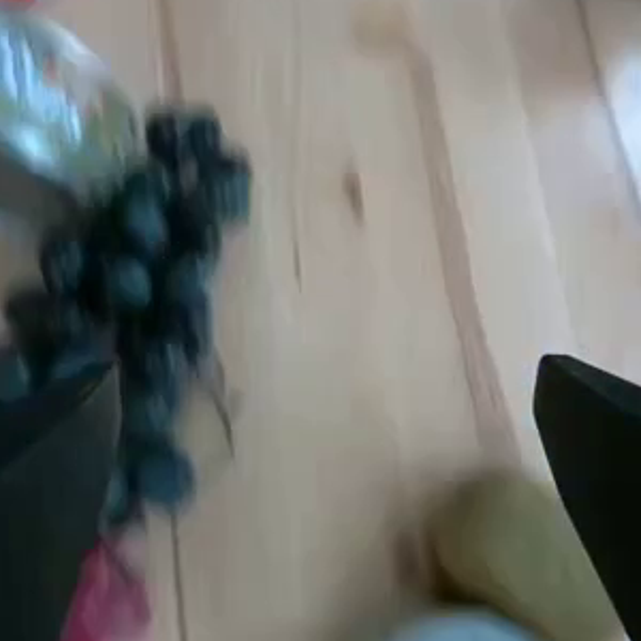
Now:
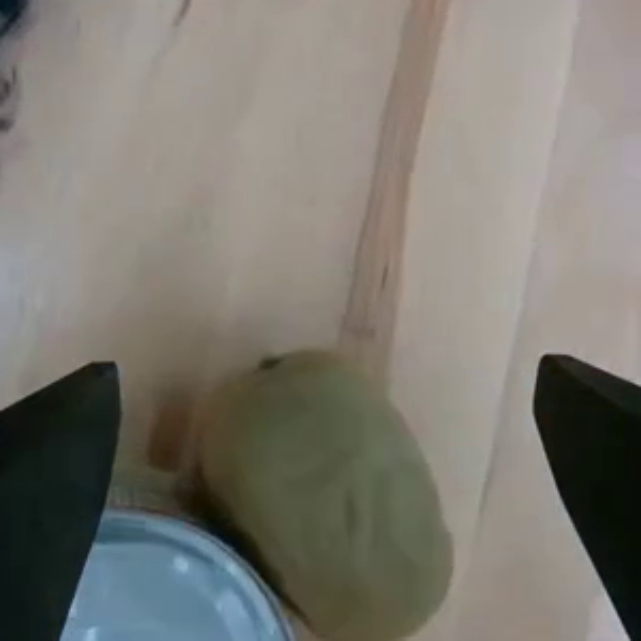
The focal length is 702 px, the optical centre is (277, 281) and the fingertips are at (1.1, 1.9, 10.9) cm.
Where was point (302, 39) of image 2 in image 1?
[378, 257]
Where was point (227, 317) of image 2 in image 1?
[407, 462]
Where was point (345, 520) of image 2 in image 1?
[561, 579]
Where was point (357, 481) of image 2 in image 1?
[565, 554]
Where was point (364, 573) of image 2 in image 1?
[585, 606]
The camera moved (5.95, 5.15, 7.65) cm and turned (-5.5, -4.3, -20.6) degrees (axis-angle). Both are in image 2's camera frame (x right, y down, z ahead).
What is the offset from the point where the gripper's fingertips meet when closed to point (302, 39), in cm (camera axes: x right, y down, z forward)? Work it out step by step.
Same point in image 1: (378, 257)
Lens distortion: small
Without the rotation = (378, 257) rotated by (5.5, 4.3, 20.6) degrees = (446, 237)
Disparity in y = 237 - 39 = 198 px
Pixels from centre = 237 - 281 = -44 px
Depth = (focal length * move down - pixels from centre * move ahead) / disparity = (702 * 5.15 - (-44) * 7.65) / 198 = (3615.3 - (-336.6)) / 198 = 3951.9 / 198 = 20.0 cm
Right of the camera = (x - centre x) * depth / focal length = (302 - 277) * 20.0 / 702 = 0.7 cm
Down from the camera = (y - centre y) * depth / focal length = (39 - 281) * 20.0 / 702 = -6.9 cm
Offset = (right, down, depth) - fingertips = (0.7, -6.9, 20.0) - (1.1, 1.9, 10.9) = (-0.4, -8.8, 9.1) cm
Between the fingers? no
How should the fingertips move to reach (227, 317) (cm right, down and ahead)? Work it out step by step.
Same point in image 1: (407, 462)
Lens distortion: small
Without the rotation = (407, 462) rotated by (5.5, 4.3, 20.6) degrees = (398, 438)
Disparity in x = 398 - 227 = 171 px
Pixels from centre = 398 - 277 = 121 px
Depth = (focal length * move right - pixels from centre * move ahead) / disparity = (702 * 5.95 - 121 * 7.65) / 171 = (4176.9 - 925.65) / 171 = 3251.25 / 171 = 19.0 cm
Right of the camera = (x - centre x) * depth / focal length = (227 - 277) * 19.0 / 702 = -1.4 cm
Down from the camera = (y - centre y) * depth / focal length = (317 - 281) * 19.0 / 702 = 1.0 cm
Offset = (right, down, depth) - fingertips = (-1.4, 1.0, 19.0) - (1.1, 1.9, 10.9) = (-2.5, -0.9, 8.1) cm
Between the fingers? no
